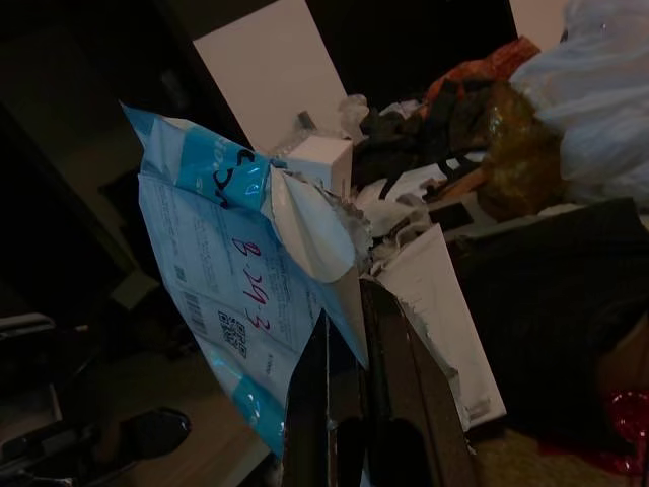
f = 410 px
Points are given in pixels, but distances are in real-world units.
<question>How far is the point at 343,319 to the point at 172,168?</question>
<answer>8.0 cm.</answer>
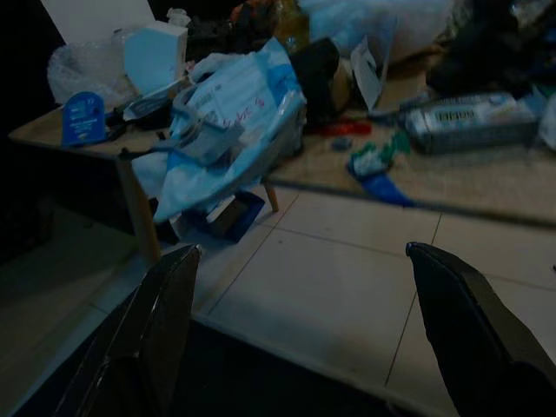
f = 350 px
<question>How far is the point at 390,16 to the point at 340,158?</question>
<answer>18.5 cm.</answer>
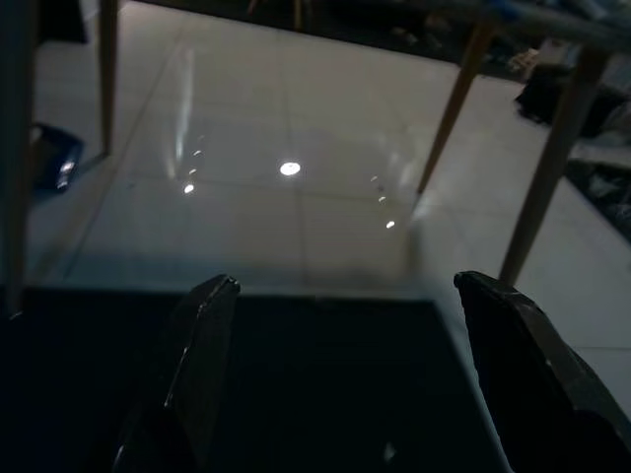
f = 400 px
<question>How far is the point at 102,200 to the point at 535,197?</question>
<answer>106.4 cm.</answer>
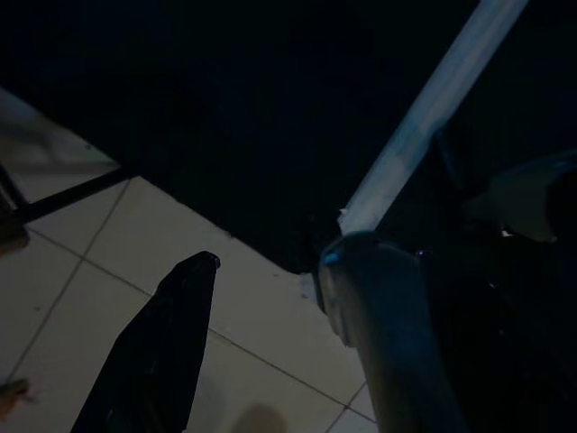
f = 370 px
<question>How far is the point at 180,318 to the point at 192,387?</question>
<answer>1.7 cm.</answer>
